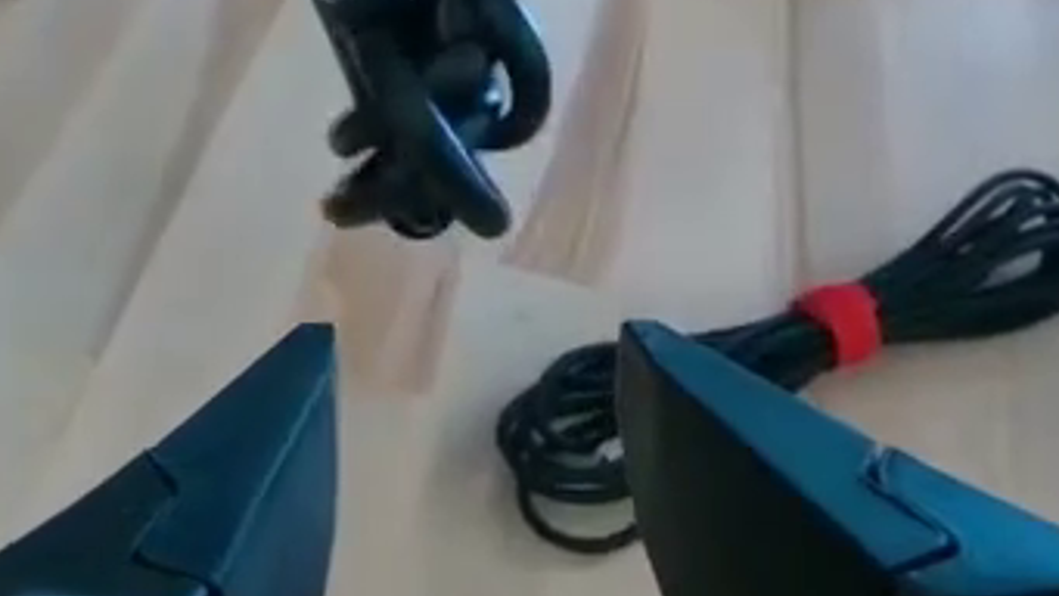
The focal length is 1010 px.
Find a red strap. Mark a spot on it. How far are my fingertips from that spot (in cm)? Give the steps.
Where the fingertips would meet: at (503, 378), depth ~ 10.9 cm
Red strap: at (840, 305), depth ~ 26.3 cm
Ahead = object depth - fingertip depth = 26.3 - 10.9 = 15.4 cm
Right of the fingertips ~ 10.3 cm
Down from the fingertips ~ 0.7 cm
Total distance = sqrt(ahead**2 + right**2 + down**2) = sqrt(15.4**2 + 10.3**2 + 0.7**2) = 18.5 cm
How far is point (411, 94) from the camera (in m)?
0.16
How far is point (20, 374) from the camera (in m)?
0.26
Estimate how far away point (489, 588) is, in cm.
23.3
